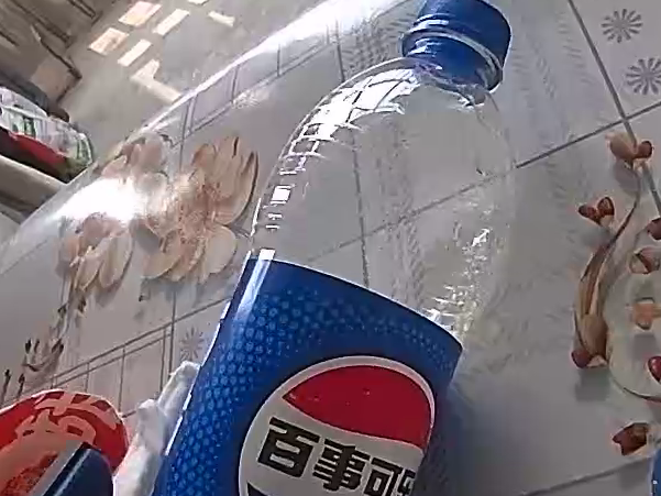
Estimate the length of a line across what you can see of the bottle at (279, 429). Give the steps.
Real span ≈ 5.3 cm
Endpoints: (192, 396), (413, 481)
Span in pixels = √((413 − 192)² + (481 − 396)²) = 237 px
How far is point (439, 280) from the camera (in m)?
0.154
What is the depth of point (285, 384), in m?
0.138
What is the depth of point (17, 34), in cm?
214.3
